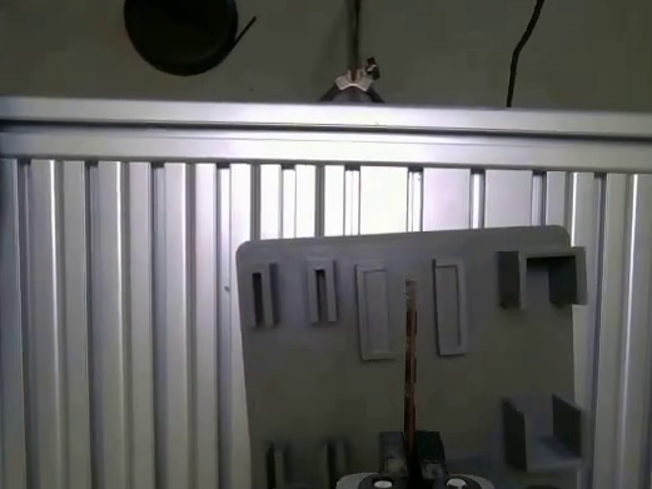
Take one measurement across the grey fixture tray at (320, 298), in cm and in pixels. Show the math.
Real size ≈ 20.3 cm
Edges: (246, 367), (571, 348)
Apparent size = sqrt((571 - 246)^2 + (367 - 348)^2) = 326 px
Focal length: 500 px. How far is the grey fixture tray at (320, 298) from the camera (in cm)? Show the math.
Depth = focal length * real size / apparent size = 500 * 20.3 / 326 = 31.1 cm
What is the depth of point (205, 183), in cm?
30.1
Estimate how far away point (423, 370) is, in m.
0.306
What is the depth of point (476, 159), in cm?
30.8
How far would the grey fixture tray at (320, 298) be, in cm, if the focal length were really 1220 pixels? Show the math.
Depth = focal length * real size / apparent size = 1220 * 20.3 / 326 = 76.0 cm
